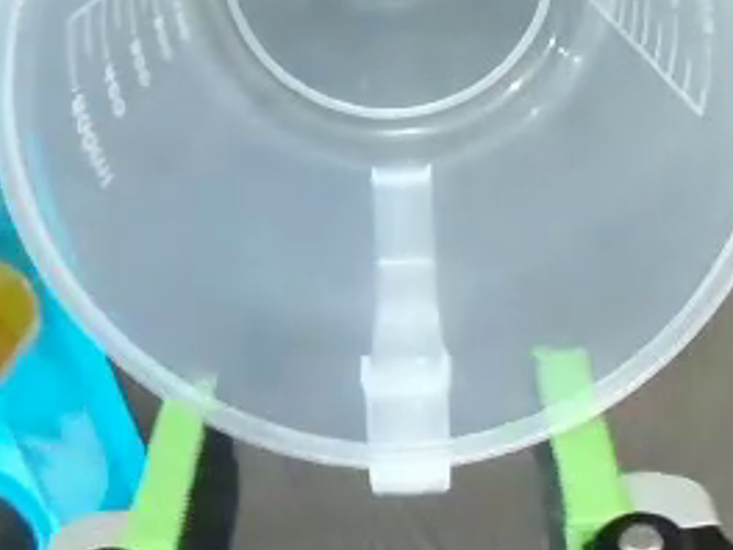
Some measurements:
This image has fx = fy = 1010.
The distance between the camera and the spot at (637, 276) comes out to 13.1 cm.
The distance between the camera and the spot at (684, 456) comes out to 28.0 cm.
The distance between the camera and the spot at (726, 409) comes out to 27.2 cm.
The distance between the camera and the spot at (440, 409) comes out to 13.1 cm.
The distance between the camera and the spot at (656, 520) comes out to 10.7 cm.
